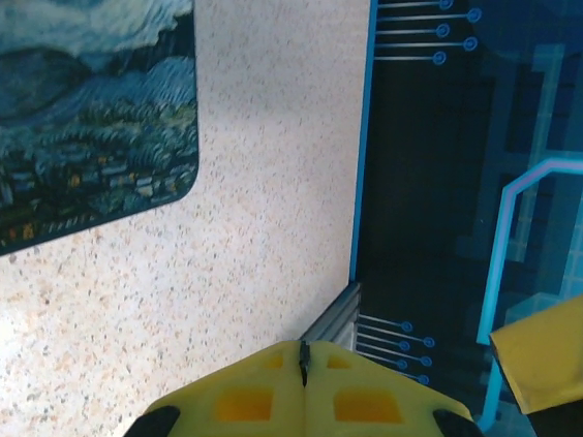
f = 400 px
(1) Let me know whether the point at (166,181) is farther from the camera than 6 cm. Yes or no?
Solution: Yes.
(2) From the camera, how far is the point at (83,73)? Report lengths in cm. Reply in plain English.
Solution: 10.5 cm.
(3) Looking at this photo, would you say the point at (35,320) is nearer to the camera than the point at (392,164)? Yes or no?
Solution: Yes.
